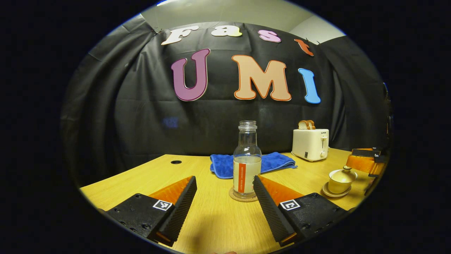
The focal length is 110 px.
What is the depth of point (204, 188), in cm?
25.4
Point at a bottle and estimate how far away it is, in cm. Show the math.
Location: (247, 160)
Edges: (233, 159), (261, 162)
Size in the image = √((261 - 233)² + (162 - 159)²) = 28 px
Physical size ≈ 5.3 cm
Depth = focal length × physical size / size in the image = 110 × 5.3 / 28 = 20.8 cm
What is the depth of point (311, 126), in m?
0.434
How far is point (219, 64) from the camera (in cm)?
53.5
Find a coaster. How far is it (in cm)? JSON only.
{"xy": [234, 197], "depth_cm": 20.5}
